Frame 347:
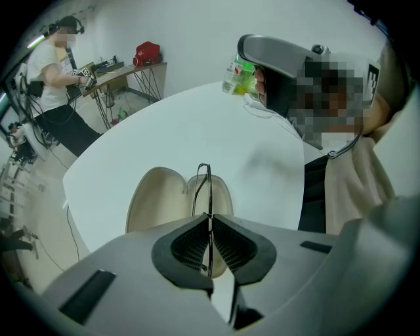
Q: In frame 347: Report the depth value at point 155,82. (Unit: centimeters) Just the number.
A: 114.7
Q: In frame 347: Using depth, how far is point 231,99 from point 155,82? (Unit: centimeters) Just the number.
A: 153.9
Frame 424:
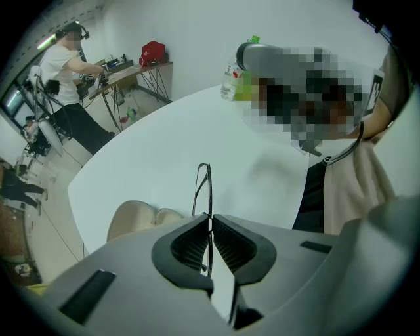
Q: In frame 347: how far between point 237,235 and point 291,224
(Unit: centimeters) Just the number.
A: 24.0
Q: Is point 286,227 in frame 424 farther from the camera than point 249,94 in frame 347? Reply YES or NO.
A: NO
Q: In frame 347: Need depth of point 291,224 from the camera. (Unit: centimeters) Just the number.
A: 18.7
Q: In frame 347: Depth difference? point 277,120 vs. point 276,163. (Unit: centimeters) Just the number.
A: 14.1
